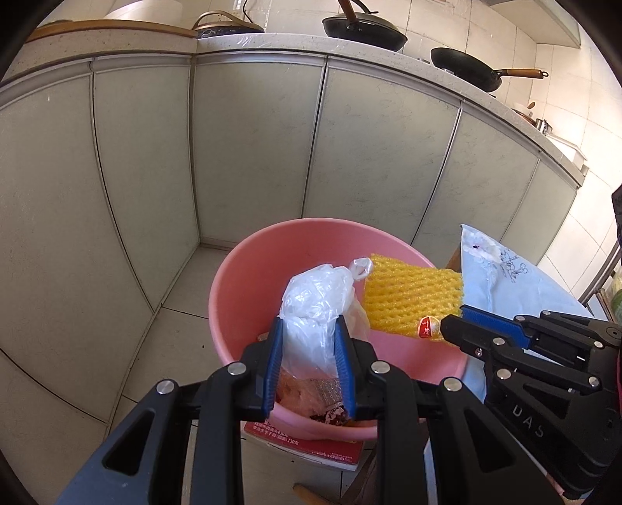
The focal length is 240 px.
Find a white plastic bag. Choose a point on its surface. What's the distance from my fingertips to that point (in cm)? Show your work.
Where the fingertips would meet: at (309, 326), depth ≈ 13.1 cm
White plastic bag: at (320, 293), depth ≈ 12.0 cm
Forward = object depth − fingertip depth = 12.0 − 13.1 = -1.1 cm
Right of the fingertips ≈ 0.6 cm
Down from the fingertips ≈ -2.0 cm
Total distance = √(forward² + right² + down²) = √((-1.1)² + 0.6² + (-2.0)²) = 2.4 cm
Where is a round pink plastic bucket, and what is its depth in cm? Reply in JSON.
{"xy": [251, 279], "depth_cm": 23.0}
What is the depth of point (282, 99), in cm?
53.0
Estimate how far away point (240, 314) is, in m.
0.21
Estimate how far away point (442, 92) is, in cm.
45.6
